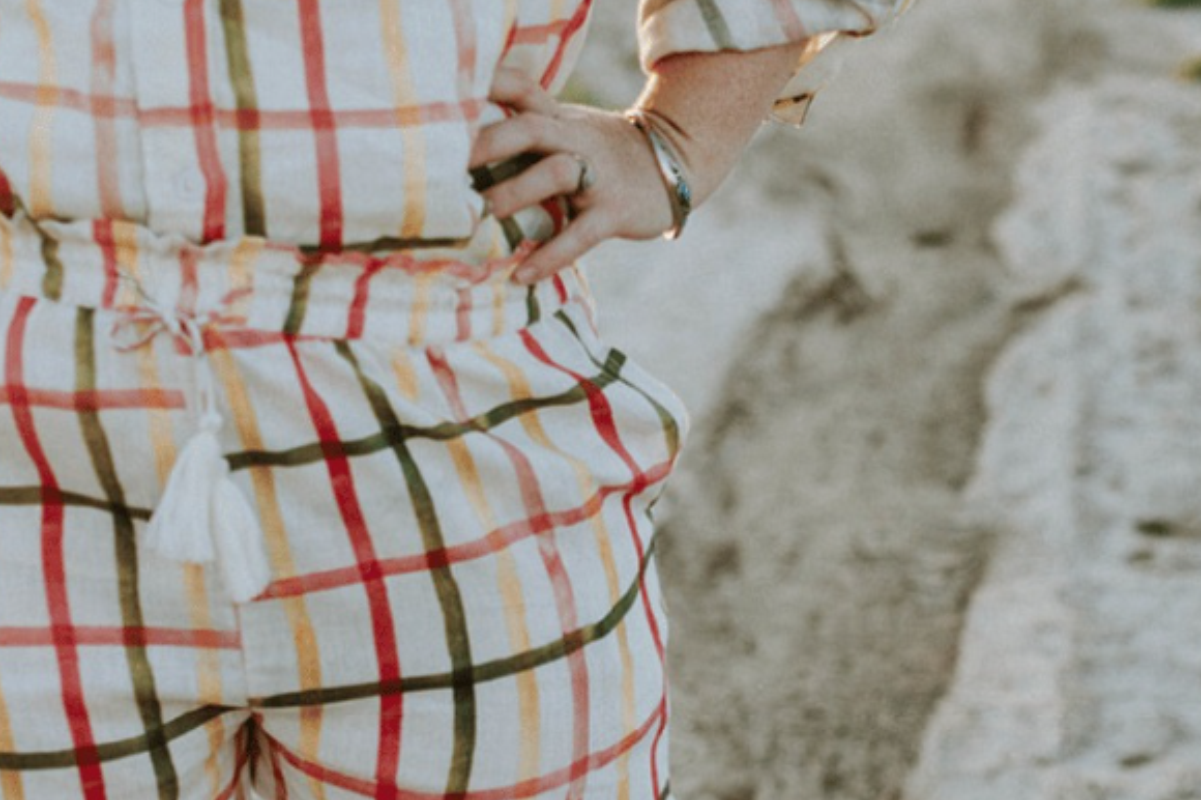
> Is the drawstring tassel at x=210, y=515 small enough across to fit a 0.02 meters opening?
no
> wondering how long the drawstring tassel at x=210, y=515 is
0.08 meters
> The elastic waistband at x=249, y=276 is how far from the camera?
1.21 meters
